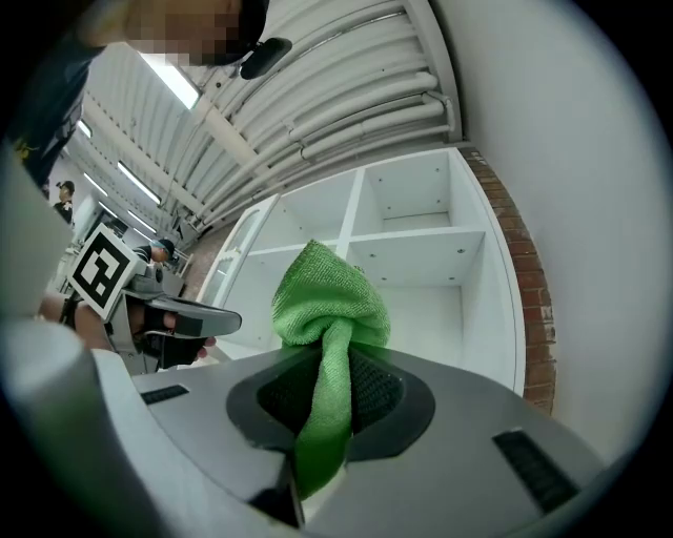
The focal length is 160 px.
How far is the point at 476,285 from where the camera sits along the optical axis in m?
0.263

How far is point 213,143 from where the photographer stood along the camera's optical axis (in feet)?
4.393

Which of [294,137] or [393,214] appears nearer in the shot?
[393,214]

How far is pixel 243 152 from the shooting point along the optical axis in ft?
4.426

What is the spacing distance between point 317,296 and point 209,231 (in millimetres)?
3841

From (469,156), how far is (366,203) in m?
0.920

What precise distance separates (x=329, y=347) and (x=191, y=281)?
2.823 meters

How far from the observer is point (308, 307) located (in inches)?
3.88

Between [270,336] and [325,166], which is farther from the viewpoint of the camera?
[325,166]

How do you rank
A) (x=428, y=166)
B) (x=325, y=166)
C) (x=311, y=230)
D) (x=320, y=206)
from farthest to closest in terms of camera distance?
(x=325, y=166) → (x=311, y=230) → (x=320, y=206) → (x=428, y=166)

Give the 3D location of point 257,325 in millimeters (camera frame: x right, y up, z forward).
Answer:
(-315, -235, 565)

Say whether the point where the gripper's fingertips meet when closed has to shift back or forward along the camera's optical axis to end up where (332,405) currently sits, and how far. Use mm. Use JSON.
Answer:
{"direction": "back", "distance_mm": 28}

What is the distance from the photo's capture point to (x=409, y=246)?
0.304 metres

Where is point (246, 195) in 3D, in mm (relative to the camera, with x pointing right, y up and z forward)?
(-1050, 805, 1612)

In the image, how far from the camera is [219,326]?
0.156 metres

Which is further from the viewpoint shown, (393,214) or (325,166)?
(325,166)

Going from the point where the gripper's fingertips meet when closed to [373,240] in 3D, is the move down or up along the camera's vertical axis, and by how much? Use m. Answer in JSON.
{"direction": "up", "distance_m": 0.104}

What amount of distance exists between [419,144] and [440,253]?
121.7cm

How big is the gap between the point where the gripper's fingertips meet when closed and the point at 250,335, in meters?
0.578

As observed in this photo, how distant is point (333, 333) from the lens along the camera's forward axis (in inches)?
3.81

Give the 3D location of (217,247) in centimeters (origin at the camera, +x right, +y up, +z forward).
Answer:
(-167.0, 25.0, 190.0)

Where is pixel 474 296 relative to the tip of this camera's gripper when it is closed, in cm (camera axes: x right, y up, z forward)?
(29.9, -1.4, 16.7)

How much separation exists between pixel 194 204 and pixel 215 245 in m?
1.273

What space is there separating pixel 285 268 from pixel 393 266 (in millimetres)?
375

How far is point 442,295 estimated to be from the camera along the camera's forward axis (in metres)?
0.407

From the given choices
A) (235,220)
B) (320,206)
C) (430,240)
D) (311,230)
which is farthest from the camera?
(235,220)

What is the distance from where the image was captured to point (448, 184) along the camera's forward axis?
0.427 metres
